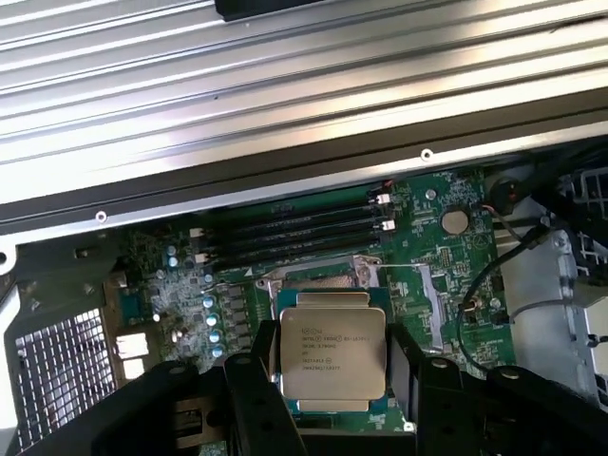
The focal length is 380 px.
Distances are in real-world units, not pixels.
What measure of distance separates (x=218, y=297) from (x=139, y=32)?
247 millimetres

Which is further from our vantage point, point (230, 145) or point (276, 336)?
point (230, 145)

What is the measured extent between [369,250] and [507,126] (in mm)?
168

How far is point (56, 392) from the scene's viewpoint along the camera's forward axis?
0.699 feet

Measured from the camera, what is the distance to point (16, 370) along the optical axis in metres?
0.184

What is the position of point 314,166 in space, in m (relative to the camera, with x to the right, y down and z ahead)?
(0.005, -0.027, 0.152)

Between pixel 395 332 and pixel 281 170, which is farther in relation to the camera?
pixel 281 170

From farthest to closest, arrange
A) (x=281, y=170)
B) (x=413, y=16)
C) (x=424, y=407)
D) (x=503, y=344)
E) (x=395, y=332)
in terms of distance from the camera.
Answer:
(x=413, y=16)
(x=503, y=344)
(x=281, y=170)
(x=395, y=332)
(x=424, y=407)

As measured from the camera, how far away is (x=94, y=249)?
237 mm

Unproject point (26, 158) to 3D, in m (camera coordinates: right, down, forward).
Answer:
(-0.252, -0.067, 0.336)

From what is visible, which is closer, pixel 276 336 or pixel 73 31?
pixel 276 336

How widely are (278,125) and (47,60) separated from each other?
0.725 feet

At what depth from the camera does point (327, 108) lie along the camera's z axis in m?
0.324

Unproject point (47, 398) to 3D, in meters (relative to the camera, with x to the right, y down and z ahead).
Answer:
(-0.141, 0.092, 0.204)

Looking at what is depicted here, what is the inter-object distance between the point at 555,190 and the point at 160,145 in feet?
1.090

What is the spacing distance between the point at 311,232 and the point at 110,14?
26.8 cm

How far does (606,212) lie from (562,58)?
0.145m

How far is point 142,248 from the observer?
31.4 centimetres

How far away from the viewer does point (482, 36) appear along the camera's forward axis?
31.6 centimetres

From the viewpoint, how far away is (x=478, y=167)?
296 mm

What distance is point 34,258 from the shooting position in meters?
0.179

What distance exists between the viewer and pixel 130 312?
307 mm

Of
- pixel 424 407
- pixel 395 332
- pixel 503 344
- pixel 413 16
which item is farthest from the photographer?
pixel 413 16
